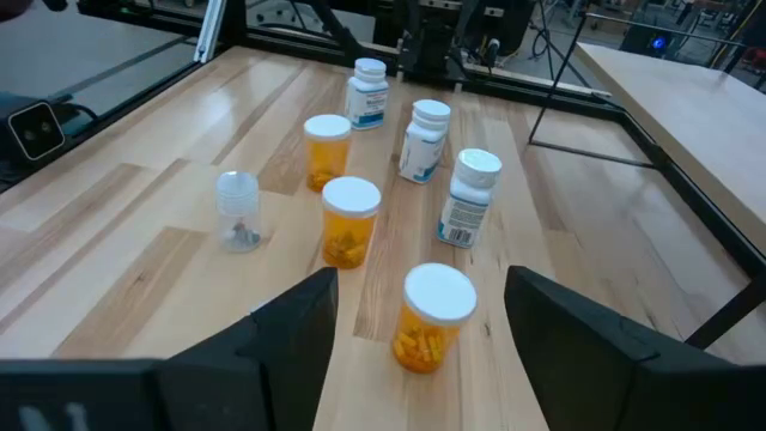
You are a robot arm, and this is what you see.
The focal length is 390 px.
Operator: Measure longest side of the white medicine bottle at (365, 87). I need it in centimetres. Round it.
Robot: About 9 cm
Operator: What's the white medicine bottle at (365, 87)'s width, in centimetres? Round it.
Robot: About 5 cm
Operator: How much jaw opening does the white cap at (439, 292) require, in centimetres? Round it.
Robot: About 4 cm
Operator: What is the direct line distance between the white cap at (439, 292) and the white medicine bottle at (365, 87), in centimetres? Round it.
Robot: About 33 cm
